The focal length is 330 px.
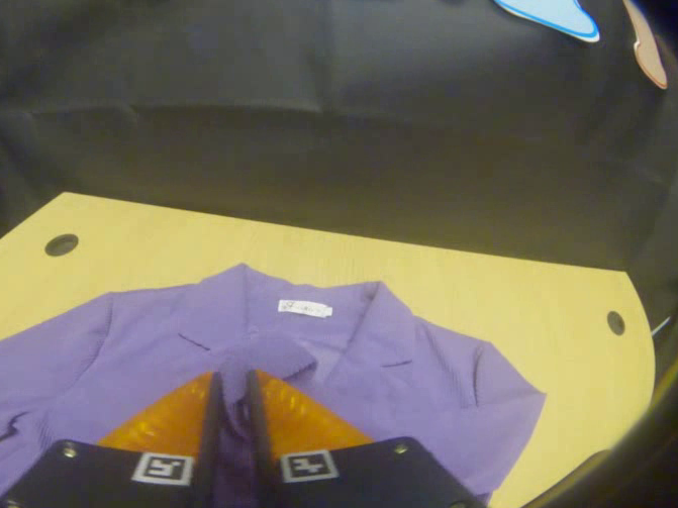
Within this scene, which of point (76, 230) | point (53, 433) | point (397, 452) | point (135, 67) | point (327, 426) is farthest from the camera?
point (76, 230)

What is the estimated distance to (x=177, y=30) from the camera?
0.274 m

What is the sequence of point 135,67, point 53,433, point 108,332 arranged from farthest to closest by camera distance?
point 135,67 > point 108,332 > point 53,433

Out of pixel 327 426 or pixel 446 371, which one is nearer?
pixel 327 426

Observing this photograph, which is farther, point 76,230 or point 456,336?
point 76,230

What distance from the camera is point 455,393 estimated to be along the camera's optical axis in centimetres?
26.4

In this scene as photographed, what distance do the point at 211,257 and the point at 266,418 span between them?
31.4 cm

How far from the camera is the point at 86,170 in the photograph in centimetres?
41.9

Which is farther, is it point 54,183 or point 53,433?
point 54,183

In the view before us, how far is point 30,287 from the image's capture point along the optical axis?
0.852 feet

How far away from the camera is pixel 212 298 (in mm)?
297

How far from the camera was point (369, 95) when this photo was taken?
0.326 m

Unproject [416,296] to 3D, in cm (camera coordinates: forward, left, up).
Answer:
(37.7, -9.4, -5.7)

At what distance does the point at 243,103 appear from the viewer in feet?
1.119

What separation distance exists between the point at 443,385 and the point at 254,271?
0.240 m

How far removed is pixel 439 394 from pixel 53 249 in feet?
1.685

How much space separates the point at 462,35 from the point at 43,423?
56.8cm

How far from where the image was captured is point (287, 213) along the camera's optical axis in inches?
17.54

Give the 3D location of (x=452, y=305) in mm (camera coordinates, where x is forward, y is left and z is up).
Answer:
(371, -139, -70)

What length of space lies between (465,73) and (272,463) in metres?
0.394

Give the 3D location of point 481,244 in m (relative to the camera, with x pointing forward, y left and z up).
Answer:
(0.448, -0.214, 0.010)

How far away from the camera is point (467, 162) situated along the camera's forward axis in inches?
14.40

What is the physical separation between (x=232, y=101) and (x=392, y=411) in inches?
16.19
